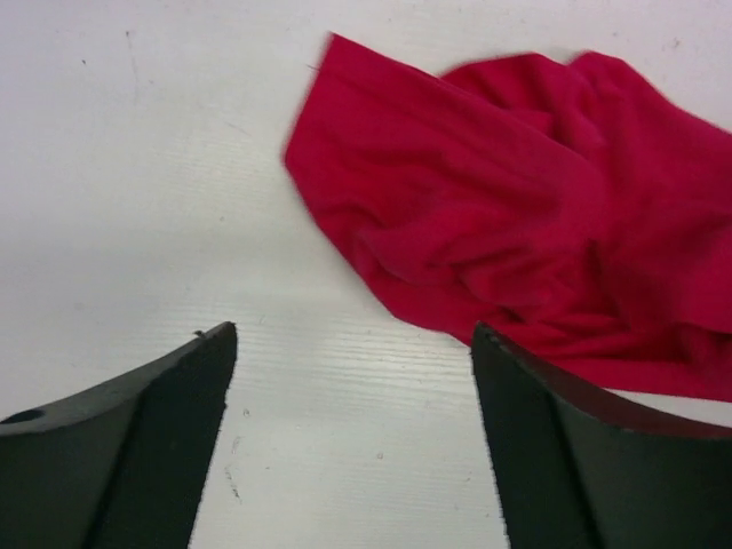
the red cloth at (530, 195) left or right of hand ... right
fingertip plane to the red cloth (cm) ... 14.0
